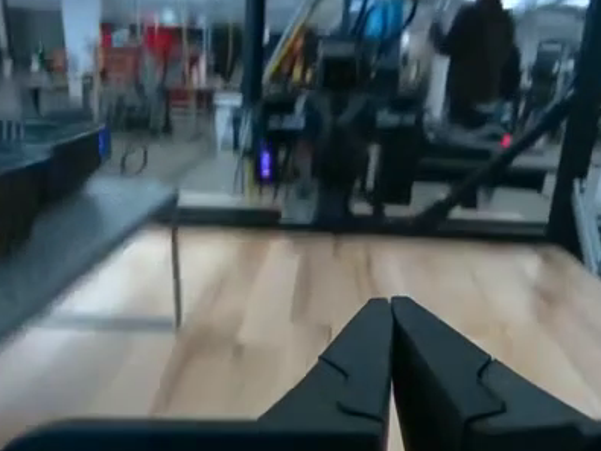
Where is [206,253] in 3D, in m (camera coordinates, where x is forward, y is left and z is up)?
(0.679, 0.125, -0.038)

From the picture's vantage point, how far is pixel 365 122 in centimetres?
56.5

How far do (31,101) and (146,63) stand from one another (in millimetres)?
1091

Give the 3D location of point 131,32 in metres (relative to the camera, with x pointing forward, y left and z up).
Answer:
(4.907, 1.611, 1.855)

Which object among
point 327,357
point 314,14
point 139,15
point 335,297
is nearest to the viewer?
point 327,357

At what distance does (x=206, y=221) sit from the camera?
78.2 cm

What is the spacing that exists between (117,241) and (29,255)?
2.11 inches

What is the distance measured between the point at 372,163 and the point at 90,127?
419 millimetres

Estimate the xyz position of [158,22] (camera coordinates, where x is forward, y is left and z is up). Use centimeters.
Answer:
(489.0, 135.0, 196.0)

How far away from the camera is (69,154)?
385 millimetres

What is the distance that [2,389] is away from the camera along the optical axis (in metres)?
0.392

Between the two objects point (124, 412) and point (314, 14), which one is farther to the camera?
point (314, 14)

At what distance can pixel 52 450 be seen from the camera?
0.121ft

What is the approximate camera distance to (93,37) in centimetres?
486.9

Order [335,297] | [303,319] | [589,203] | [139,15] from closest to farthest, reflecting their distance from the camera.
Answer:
[303,319], [335,297], [589,203], [139,15]

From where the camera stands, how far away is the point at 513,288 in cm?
58.7

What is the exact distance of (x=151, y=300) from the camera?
53.9cm

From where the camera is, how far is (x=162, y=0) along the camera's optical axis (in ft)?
15.857

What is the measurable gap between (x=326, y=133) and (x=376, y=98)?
0.240ft

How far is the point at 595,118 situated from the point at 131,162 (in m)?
4.765

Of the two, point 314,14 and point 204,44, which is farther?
point 204,44

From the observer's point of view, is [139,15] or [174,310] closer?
[174,310]

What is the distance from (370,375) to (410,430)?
2.3cm
